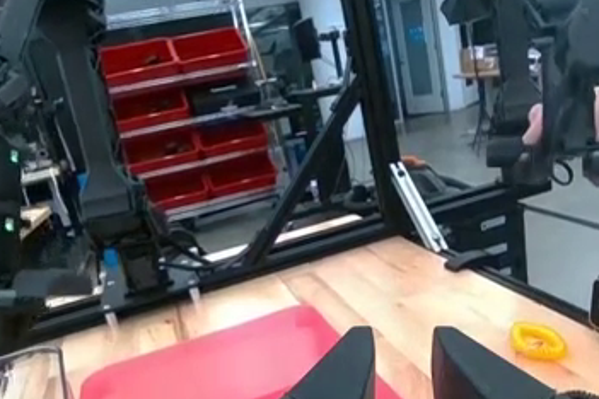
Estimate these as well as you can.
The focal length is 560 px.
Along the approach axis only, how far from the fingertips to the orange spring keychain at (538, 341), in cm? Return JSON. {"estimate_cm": 32.8}
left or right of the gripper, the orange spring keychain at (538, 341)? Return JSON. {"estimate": "right"}
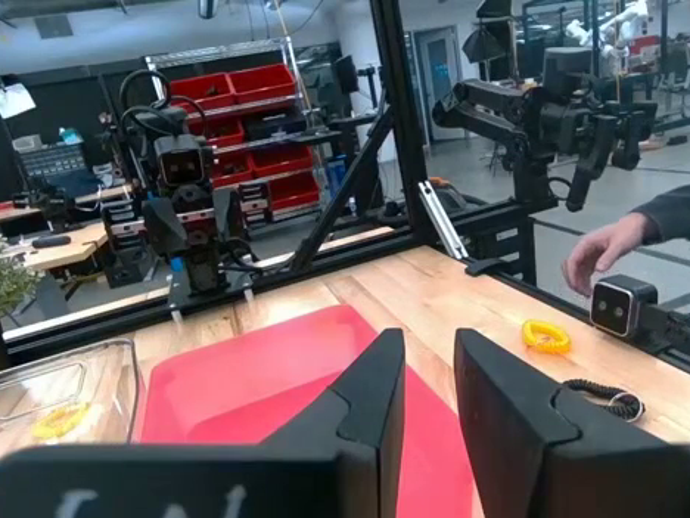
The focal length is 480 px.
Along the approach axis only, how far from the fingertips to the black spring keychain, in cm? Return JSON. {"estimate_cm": 20.2}
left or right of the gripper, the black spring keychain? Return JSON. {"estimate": "right"}
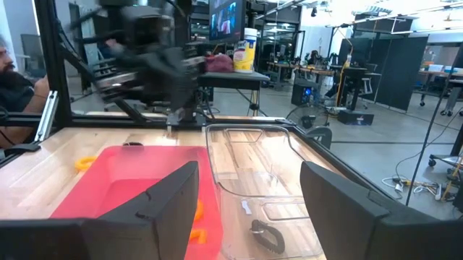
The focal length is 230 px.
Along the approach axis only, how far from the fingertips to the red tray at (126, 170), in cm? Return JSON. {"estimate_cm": 29.3}
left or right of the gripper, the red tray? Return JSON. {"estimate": "left"}
